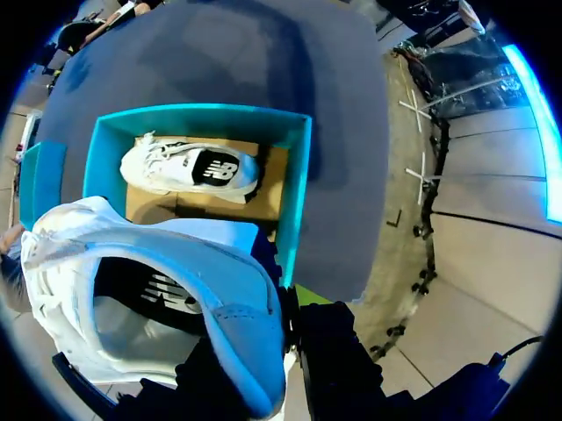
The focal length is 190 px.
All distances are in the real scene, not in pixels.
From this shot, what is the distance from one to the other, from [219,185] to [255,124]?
0.12 m

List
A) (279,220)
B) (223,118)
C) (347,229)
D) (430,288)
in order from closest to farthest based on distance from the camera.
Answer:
(223,118)
(279,220)
(347,229)
(430,288)

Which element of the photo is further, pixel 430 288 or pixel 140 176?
pixel 430 288

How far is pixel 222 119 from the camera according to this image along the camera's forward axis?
0.24 metres

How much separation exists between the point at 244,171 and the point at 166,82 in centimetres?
36.2

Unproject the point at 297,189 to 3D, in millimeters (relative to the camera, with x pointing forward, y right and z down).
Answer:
(231, 22, -31)

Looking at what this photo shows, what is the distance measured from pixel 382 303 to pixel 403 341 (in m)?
0.63

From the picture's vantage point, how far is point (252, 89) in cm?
33.1

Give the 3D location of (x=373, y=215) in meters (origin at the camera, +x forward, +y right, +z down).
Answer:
(0.386, 0.215, 0.002)

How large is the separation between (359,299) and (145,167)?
1.786ft

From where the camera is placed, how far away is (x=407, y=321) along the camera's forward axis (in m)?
1.36

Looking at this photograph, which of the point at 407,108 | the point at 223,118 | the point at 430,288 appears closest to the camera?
the point at 223,118

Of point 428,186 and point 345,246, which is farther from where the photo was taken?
point 428,186

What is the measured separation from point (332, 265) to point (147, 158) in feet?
1.38

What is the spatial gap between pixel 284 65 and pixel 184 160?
32.2 centimetres

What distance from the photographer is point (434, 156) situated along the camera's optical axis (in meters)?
1.22

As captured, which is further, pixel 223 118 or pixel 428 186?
pixel 428 186

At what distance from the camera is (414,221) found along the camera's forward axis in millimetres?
1256

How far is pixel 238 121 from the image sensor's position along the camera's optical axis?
24.4cm

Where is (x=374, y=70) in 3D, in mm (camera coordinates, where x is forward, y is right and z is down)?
(349, 265, -403)

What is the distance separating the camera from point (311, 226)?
372mm

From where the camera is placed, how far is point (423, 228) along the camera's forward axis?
1.26 m

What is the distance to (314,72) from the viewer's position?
13.31 inches
